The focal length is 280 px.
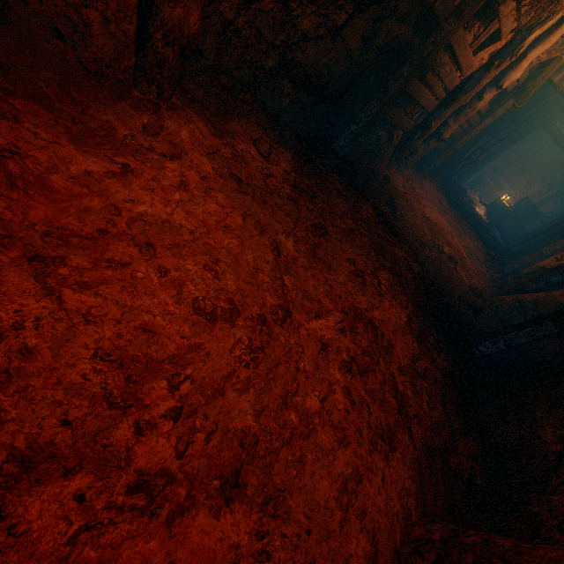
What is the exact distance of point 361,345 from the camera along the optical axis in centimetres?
267

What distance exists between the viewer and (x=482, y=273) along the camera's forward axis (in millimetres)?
7777

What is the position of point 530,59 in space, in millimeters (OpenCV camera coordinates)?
(5297, -4734, 6000)

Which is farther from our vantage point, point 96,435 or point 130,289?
point 130,289

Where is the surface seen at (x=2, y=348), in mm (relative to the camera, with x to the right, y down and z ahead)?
(-1173, 279, 1183)

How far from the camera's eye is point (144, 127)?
2.37 metres

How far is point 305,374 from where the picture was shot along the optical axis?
211 centimetres

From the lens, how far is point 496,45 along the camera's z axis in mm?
5680

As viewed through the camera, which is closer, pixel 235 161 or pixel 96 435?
pixel 96 435

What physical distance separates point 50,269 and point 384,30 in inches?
203

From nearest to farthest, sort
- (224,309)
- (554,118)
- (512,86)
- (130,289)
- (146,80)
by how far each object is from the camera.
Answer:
(130,289) → (224,309) → (146,80) → (512,86) → (554,118)

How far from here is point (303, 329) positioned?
2332mm

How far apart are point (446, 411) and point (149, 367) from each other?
3072mm

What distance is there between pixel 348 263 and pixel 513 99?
9.30 m

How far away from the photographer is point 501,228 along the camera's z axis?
51.4 feet

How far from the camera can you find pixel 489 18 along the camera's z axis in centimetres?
496

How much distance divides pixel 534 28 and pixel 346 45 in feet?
13.2

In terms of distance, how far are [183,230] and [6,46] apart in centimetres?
167

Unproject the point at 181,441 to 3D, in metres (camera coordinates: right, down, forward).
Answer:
(-0.51, 0.80, 1.42)

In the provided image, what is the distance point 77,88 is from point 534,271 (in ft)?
28.9

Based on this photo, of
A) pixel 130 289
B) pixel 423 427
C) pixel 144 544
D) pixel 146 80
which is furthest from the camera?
pixel 423 427

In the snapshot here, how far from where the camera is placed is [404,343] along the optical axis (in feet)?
9.93
